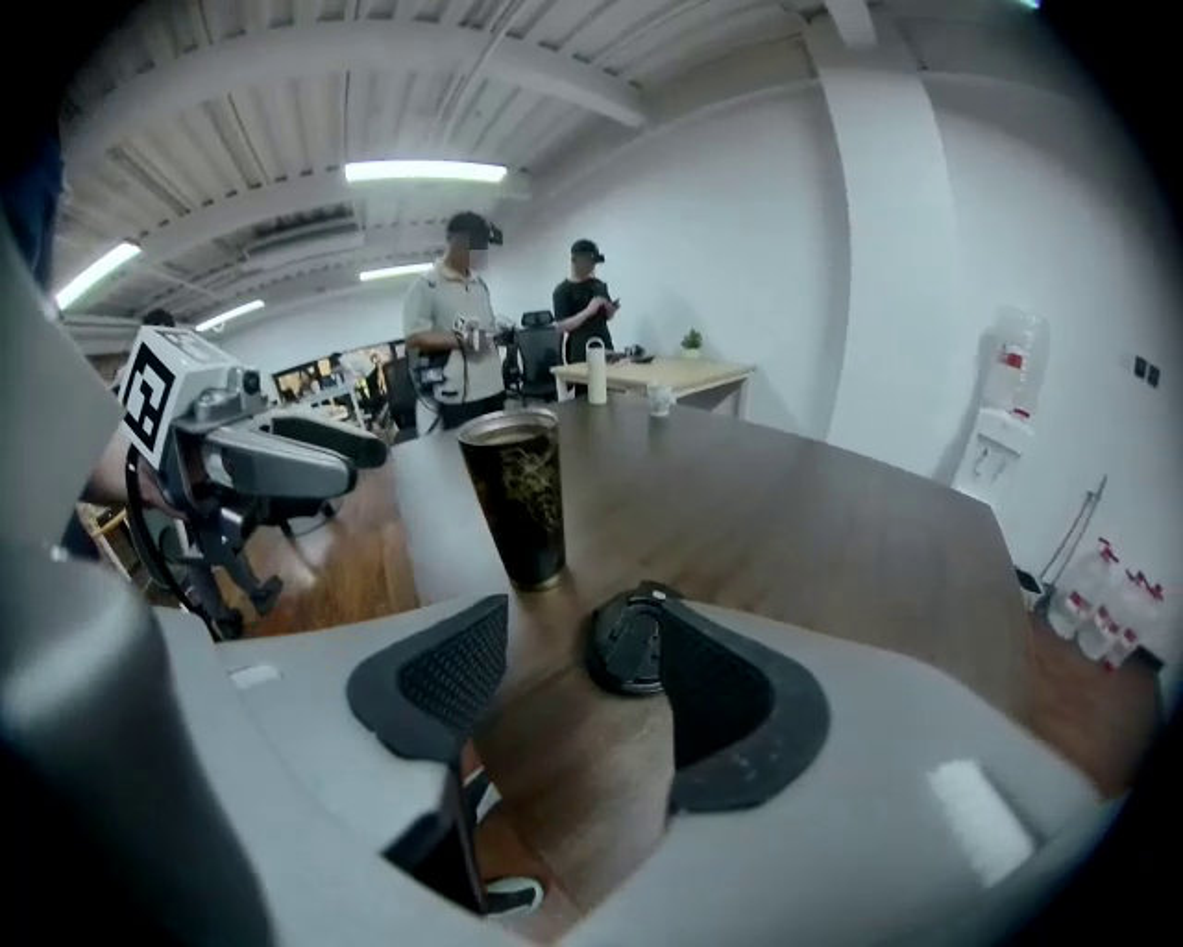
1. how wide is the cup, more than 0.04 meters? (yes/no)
yes
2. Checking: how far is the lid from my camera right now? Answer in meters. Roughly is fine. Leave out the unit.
0.17
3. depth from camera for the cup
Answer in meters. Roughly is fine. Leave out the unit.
0.22
